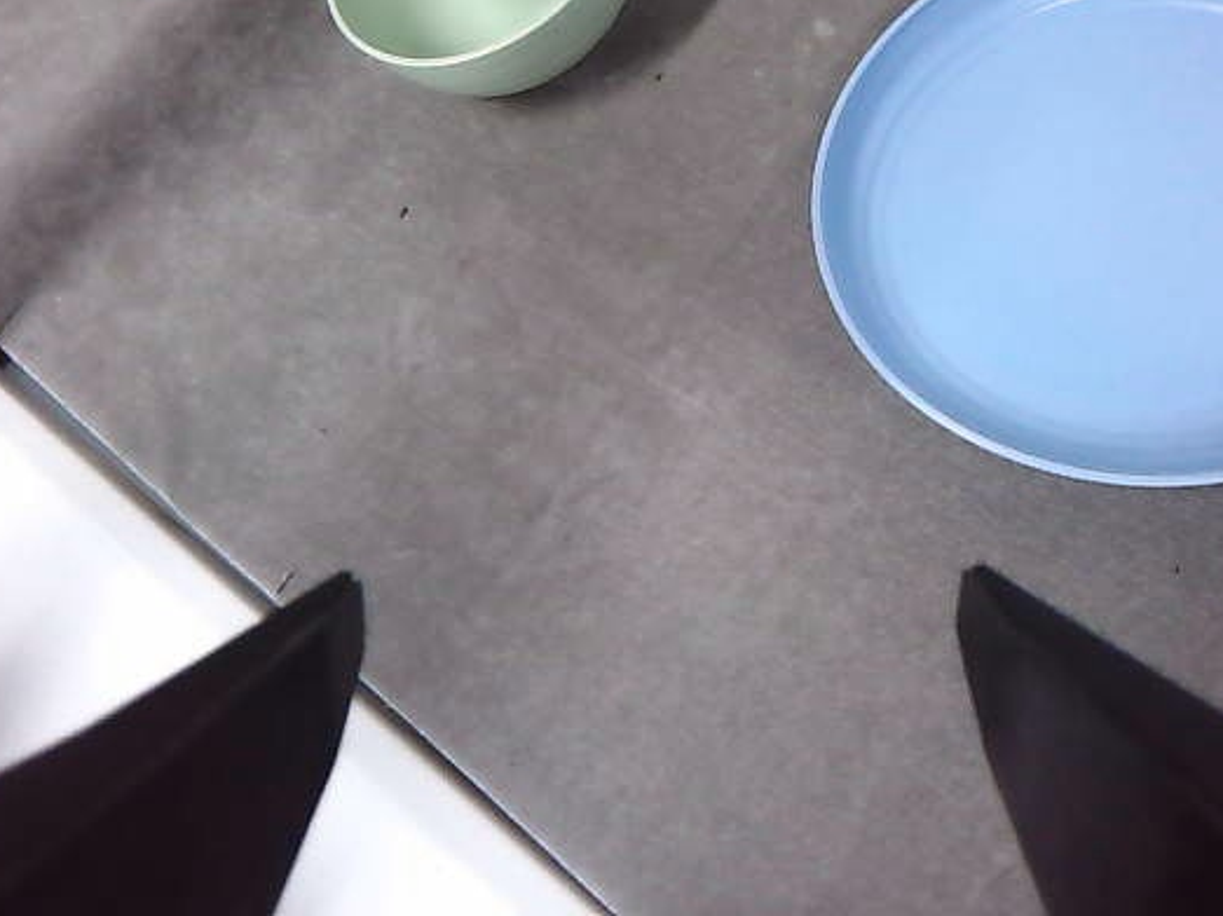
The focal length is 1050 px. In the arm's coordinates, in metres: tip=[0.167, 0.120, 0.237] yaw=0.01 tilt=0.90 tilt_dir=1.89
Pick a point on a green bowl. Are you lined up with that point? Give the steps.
Green bowl: at (488, 8)
Where the gripper would land if lowered vertically: (926, 774)
Offset right in the picture ≈ -0.154 m
Offset up in the picture ≈ 0.321 m
Picture right, in the arm's axes = (cos(yaw), sin(yaw)) = (cos(0.01), sin(0.01)) = (1.000, 0.010)
Picture up, in the arm's axes = (-sin(yaw), cos(yaw)) = (-0.010, 1.000)
Move = offset right · picture right + offset up · picture up = -0.154 · (1.000, 0.010) + 0.321 · (-0.010, 1.000) = (-0.157, 0.319) m
New position = tip + move = (0.167, 0.120) + (-0.157, 0.319) = (0.010, 0.439) m
Distance to move = √((-0.157)² + 0.319²) = 0.356 m
Lined up (within 0.02 m)? 0.356 ≥ 0.02, so no
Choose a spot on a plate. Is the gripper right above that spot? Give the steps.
Plate: at (1102, 176)
Where the gripper would land if lowered vertically: (926, 774)
Offset right in the picture ≈ 0.079 m
Offset up in the picture ≈ 0.183 m
Picture right, in the arm's axes = (cos(yaw), sin(yaw)) = (cos(0.01), sin(0.01)) = (1.000, 0.010)
Picture up, in the arm's axes = (-sin(yaw), cos(yaw)) = (-0.010, 1.000)
Move = offset right · picture right + offset up · picture up = 0.079 · (1.000, 0.010) + 0.183 · (-0.010, 1.000) = (0.077, 0.184) m
New position = tip + move = (0.167, 0.120) + (0.077, 0.184) = (0.244, 0.304) m
Distance to move = √(0.077² + 0.184²) = 0.199 m
Lined up (within 0.02 m)? 0.199 ≥ 0.02, so no
